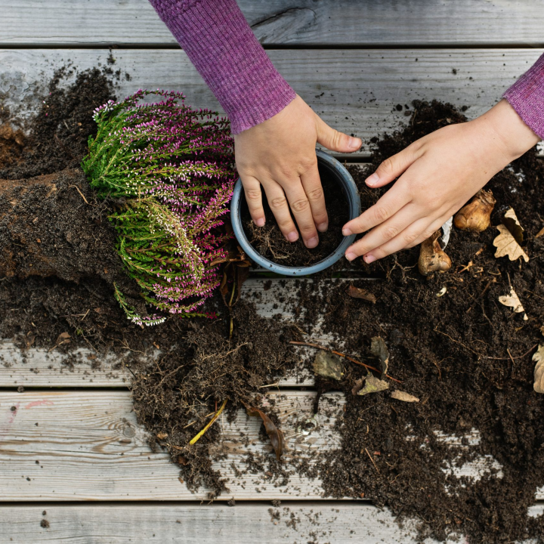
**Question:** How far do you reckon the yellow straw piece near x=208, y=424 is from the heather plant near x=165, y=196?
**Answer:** roughly 222 mm

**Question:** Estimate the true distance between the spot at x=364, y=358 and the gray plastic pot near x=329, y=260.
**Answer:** roughly 121 mm

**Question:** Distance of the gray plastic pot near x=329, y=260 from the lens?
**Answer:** roughly 555 mm

